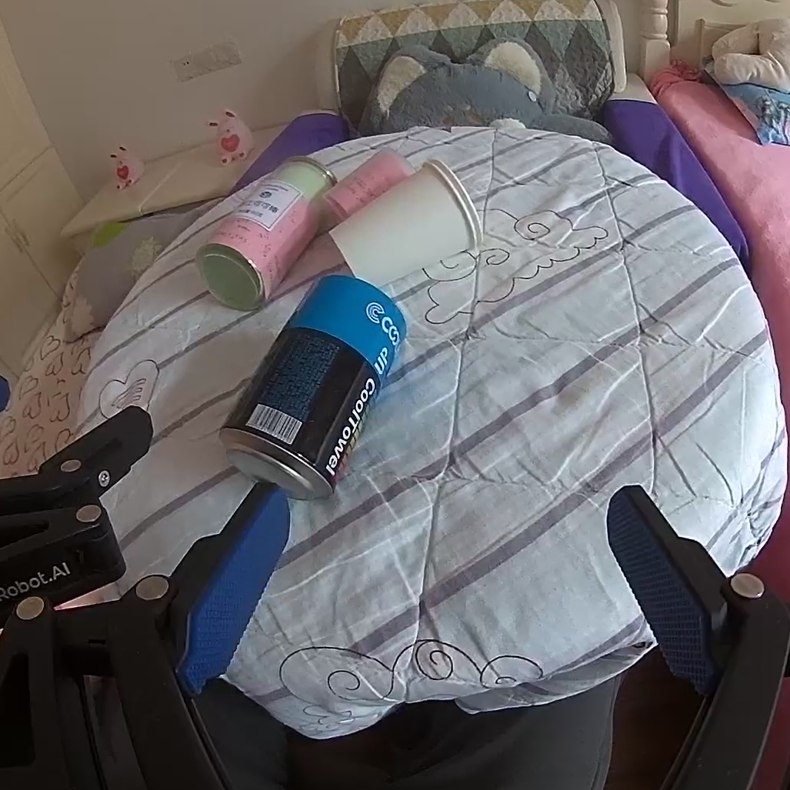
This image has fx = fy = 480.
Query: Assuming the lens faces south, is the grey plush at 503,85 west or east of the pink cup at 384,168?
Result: west
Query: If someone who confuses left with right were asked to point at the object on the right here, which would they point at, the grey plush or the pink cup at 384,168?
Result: the pink cup
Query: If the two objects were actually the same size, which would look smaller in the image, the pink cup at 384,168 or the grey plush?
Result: the grey plush
